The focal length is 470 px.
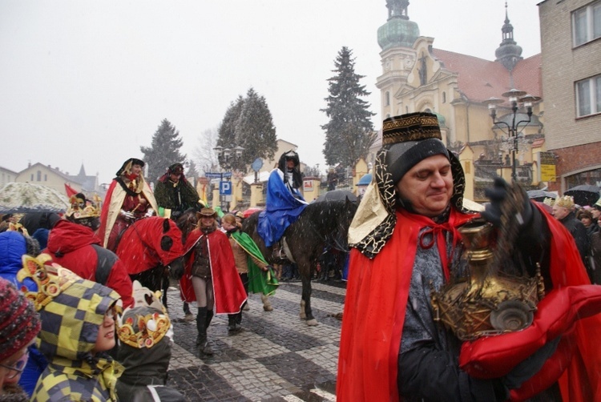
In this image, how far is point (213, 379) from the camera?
17.9 ft

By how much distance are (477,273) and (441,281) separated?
297 mm

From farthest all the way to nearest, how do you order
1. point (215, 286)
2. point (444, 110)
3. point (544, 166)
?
point (444, 110) > point (544, 166) > point (215, 286)

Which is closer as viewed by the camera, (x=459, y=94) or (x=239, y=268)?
(x=239, y=268)

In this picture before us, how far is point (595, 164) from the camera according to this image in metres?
18.9

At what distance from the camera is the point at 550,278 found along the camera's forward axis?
1602 millimetres

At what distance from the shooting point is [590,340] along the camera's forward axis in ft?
5.40

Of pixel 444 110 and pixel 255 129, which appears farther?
pixel 444 110

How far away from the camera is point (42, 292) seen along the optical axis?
224 centimetres

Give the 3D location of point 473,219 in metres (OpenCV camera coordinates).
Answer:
(0.60, 0.06, 1.63)

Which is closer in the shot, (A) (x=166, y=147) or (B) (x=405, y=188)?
(B) (x=405, y=188)

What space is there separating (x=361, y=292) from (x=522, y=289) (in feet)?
2.26

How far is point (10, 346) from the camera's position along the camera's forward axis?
1.46 m

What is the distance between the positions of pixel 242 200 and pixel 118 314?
1138 inches

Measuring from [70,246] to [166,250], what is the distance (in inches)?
105

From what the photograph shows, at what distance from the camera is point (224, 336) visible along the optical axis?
7.36 metres

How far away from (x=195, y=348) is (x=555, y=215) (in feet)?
18.6

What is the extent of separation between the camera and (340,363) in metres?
2.26

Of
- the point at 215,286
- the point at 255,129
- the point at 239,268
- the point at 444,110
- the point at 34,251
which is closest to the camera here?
the point at 34,251

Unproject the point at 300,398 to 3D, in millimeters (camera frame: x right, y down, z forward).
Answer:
(-4, 2078, 4898)

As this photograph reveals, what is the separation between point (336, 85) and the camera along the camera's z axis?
2057 inches

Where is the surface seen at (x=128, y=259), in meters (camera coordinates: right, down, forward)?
(-2.42, 0.83, 6.56)

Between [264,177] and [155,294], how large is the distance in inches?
1168
